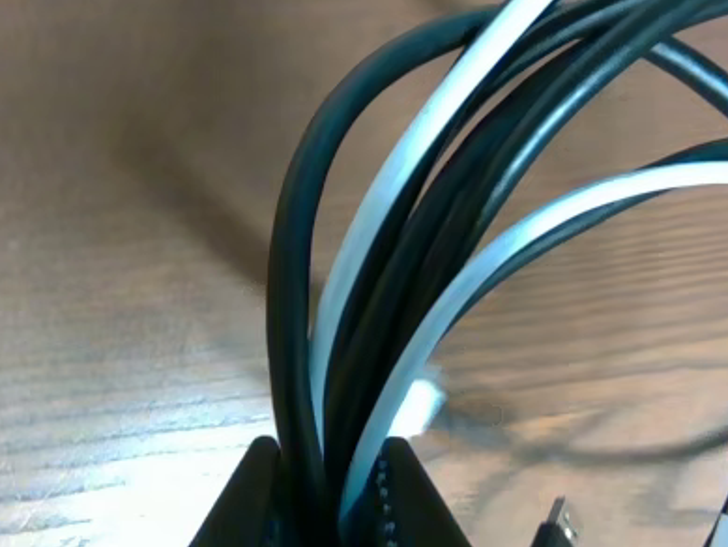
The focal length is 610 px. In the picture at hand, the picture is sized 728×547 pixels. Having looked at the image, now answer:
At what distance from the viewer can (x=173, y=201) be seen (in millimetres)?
208

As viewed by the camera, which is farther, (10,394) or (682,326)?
(682,326)

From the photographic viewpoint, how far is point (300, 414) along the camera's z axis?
8.5 cm

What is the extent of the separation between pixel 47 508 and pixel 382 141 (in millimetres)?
173

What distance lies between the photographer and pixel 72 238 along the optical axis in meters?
0.198

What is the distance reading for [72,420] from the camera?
19.7 centimetres

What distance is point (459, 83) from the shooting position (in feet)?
0.275

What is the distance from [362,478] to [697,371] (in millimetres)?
240

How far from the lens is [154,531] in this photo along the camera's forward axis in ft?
0.670

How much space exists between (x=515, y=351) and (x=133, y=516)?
0.507ft

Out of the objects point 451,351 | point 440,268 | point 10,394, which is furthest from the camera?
point 451,351

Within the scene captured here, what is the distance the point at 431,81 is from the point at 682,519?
0.711 feet

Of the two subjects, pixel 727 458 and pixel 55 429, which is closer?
pixel 55 429

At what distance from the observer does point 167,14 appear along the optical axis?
0.685 feet

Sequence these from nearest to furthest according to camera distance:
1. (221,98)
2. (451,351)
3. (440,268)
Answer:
1. (440,268)
2. (221,98)
3. (451,351)

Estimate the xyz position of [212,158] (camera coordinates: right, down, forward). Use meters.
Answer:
(-0.054, -0.041, 0.213)

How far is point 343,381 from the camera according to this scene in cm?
9.1

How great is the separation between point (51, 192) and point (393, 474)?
167 millimetres

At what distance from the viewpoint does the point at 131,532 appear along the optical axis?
20.2 cm

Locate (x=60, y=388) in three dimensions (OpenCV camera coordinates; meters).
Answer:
(-0.100, 0.038, 0.196)

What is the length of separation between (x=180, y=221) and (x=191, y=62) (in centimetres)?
5.7

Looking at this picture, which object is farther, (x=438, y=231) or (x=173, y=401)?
(x=173, y=401)

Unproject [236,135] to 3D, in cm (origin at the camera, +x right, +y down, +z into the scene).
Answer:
(-4.6, -5.0, 21.6)
